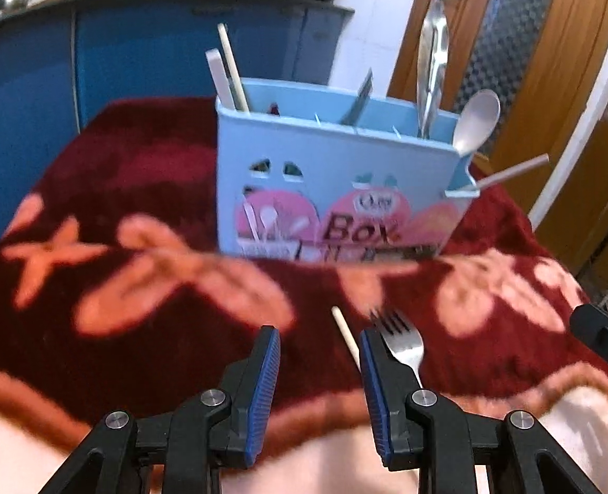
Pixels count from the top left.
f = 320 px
Who's farther from the camera here, the spot at (133, 47) or the spot at (420, 235)?

the spot at (133, 47)

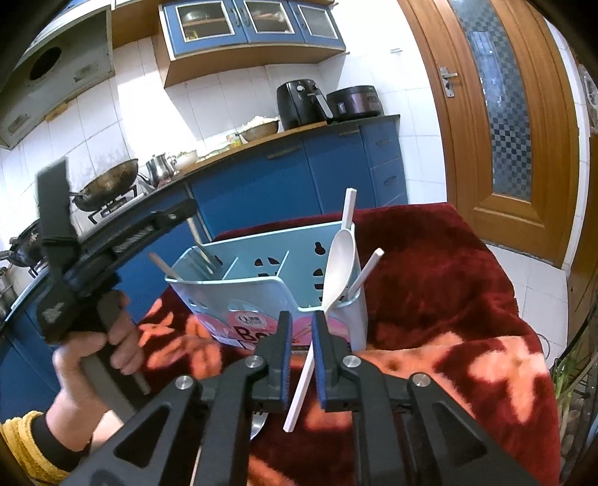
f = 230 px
Who's farther from the camera here, the spot at (390, 229) or the spot at (382, 192)?

the spot at (382, 192)

